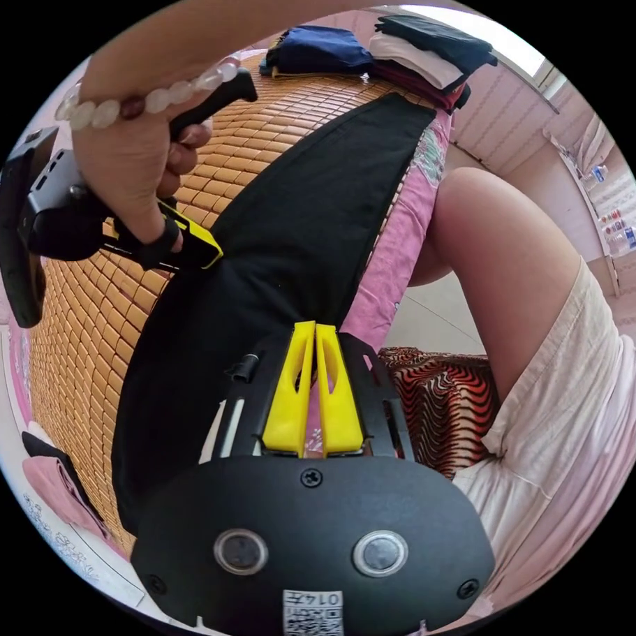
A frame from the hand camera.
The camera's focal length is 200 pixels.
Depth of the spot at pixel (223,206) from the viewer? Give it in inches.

10.6 in.

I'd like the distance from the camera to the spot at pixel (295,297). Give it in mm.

Around 240 mm.

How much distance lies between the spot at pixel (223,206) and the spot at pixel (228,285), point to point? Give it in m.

That's roughly 0.147 m.

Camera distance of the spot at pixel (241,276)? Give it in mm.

About 241 mm.

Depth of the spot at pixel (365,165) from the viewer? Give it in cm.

About 26.9 cm.

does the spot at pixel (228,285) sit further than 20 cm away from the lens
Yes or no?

Yes

